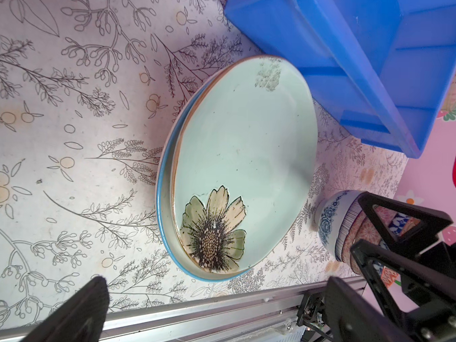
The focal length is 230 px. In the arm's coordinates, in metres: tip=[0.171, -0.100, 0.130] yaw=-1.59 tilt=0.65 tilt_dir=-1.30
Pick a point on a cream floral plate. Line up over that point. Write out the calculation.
Cream floral plate: pixel (246, 145)
Going straight down, the gripper lands at: (128, 187)
Error right in the picture: about 0.109 m
Error up in the picture: about 0.024 m
Picture right, in the arm's axes = (cos(yaw), sin(yaw)) = (cos(-1.59), sin(-1.59)) = (-0.019, -1.000)
Picture up, in the arm's axes = (-sin(yaw), cos(yaw)) = (1.000, -0.019)
Move = error right * picture right + error up * picture up = 0.109 * (-0.019, -1.000) + 0.024 * (1.000, -0.019) = (0.022, -0.109) m
New position = tip + move = (0.171, -0.100) + (0.022, -0.109) = (0.193, -0.209) m
Length of the move = sqrt(0.022^2 + (-0.109)^2) = 0.111 m
Lined up before the move (within 0.02 m)? 0.111 >= 0.02, so no
